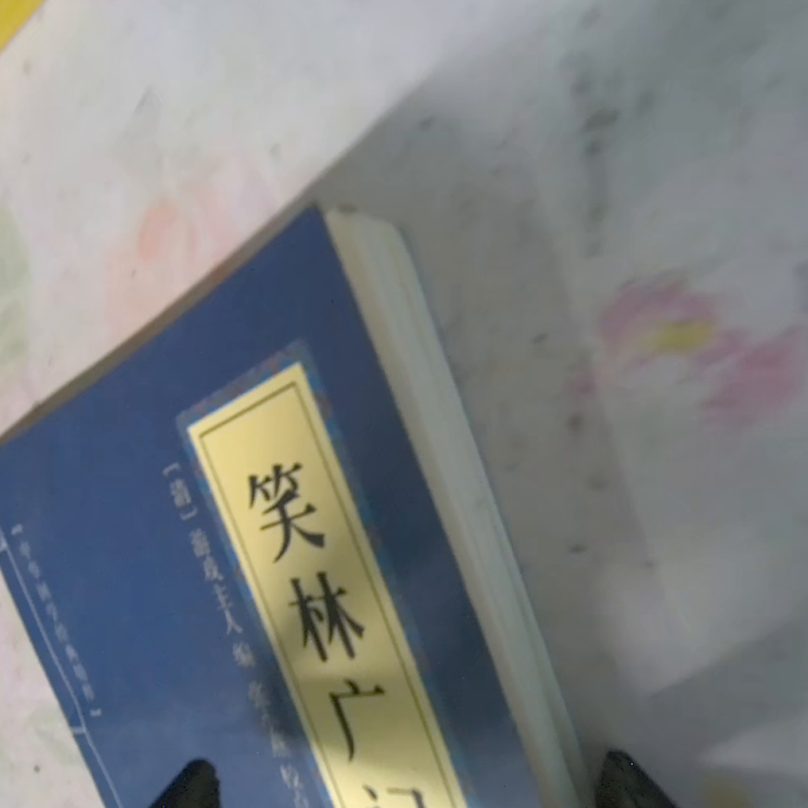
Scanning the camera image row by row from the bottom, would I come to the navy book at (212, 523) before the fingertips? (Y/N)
N.
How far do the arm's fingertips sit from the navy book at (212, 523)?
It measures 5.3 cm.
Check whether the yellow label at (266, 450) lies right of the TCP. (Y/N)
N.
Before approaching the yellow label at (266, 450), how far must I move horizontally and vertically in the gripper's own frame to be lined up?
It's 2.0 cm left and 5.2 cm up in the gripper's frame.
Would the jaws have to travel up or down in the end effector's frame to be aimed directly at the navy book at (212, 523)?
In the gripper's own frame, pointing straight at the navy book at (212, 523) requires the gripper to move up.
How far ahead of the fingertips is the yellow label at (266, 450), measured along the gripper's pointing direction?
Roughly 1.7 cm ahead of the tips.
